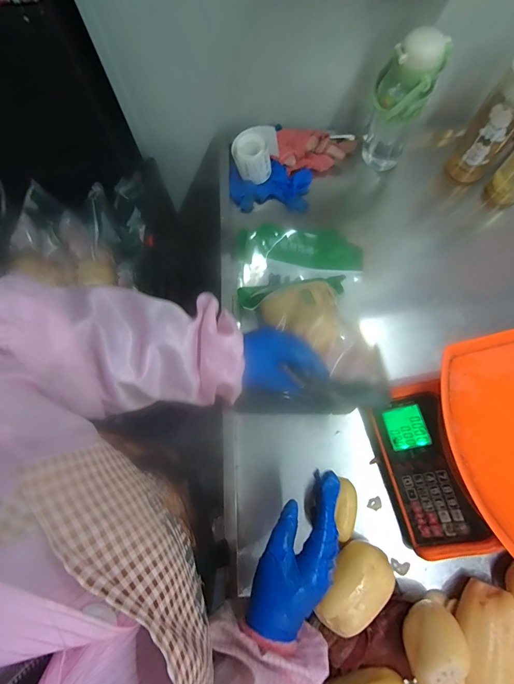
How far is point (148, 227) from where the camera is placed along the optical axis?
0.751 meters

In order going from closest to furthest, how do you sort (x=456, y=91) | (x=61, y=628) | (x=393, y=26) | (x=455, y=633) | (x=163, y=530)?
(x=61, y=628) → (x=163, y=530) → (x=455, y=633) → (x=393, y=26) → (x=456, y=91)

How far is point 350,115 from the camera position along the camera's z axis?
69.7 cm

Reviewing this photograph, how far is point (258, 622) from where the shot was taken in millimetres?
337

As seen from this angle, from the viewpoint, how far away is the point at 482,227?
2.419ft

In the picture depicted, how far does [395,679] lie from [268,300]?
0.525 metres

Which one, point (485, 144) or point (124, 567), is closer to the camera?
point (124, 567)

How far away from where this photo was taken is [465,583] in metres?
0.483

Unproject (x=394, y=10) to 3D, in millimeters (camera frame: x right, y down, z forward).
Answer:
(218, -526, 550)

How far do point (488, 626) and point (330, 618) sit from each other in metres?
0.196

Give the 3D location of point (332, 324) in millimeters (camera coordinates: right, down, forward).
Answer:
(104, -24, 477)

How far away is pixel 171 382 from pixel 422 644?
431 mm

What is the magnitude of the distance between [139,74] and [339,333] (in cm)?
58.7

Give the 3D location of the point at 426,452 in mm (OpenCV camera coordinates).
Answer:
(237, 156, 488)

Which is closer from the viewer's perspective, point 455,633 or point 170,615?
point 170,615

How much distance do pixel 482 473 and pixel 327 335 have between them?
253mm

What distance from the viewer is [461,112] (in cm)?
68.2

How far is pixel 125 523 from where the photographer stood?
24.4 centimetres

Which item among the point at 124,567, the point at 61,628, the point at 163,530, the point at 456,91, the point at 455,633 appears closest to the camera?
the point at 61,628

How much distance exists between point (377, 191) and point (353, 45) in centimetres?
25.6

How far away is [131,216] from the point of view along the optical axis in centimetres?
62.5

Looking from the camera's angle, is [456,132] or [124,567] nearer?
[124,567]

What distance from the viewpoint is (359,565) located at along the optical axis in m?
0.442
